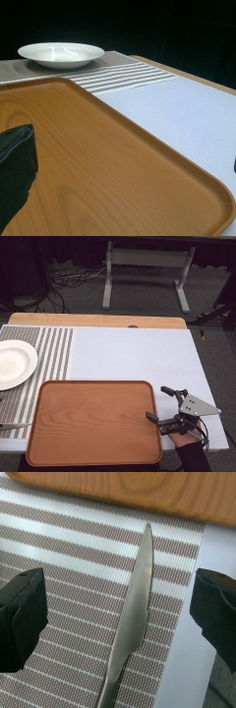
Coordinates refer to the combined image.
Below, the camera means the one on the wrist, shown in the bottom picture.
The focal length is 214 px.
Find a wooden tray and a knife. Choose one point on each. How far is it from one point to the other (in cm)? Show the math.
Wooden tray: at (171, 496), depth: about 16.9 cm
Knife: at (130, 619), depth: about 16.2 cm
Offset across the image: about 10.3 cm
Depth offset = 16.9 - 16.2 = 0.7 cm
Total distance = sqrt(offset across the image^2 + depth offset^2) = sqrt(10.3^2 + 0.7^2) = 10.3 cm
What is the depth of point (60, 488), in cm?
18.0
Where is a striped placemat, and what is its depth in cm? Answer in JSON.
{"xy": [68, 571], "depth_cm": 17.8}
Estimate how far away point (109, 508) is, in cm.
17.9
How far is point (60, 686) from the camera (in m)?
0.166
